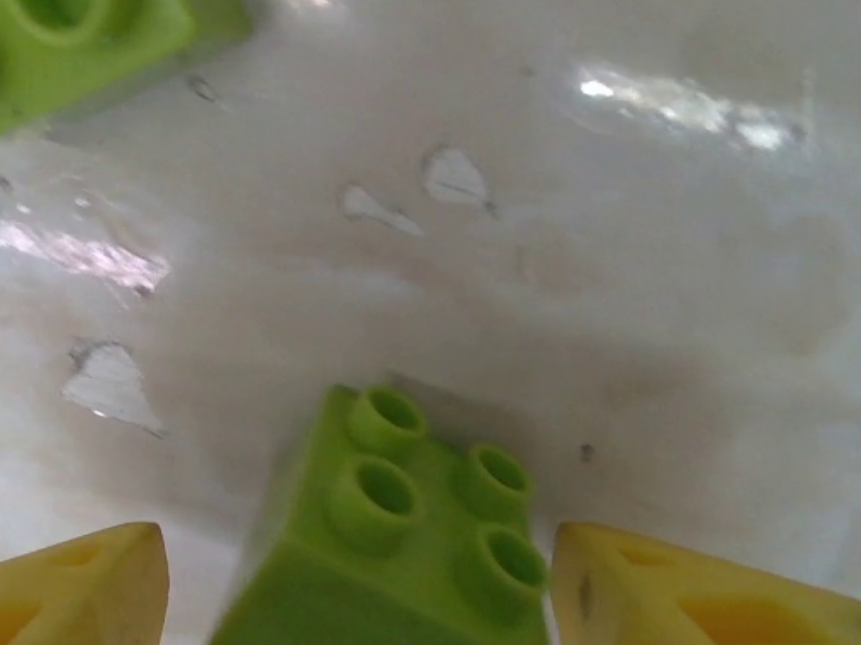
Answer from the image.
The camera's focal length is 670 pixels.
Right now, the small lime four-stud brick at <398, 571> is 1.0 in from the gripper tips.
